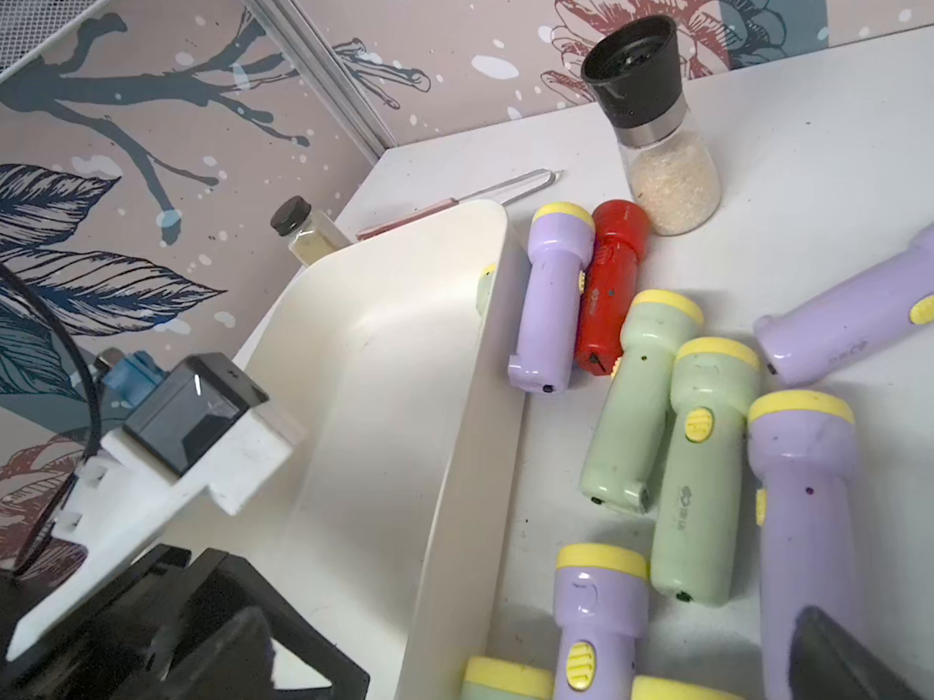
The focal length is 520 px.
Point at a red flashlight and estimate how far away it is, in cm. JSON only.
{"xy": [620, 219], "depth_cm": 37.8}
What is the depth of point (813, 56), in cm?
44.0
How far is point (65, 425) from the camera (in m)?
0.58
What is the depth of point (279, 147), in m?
0.74
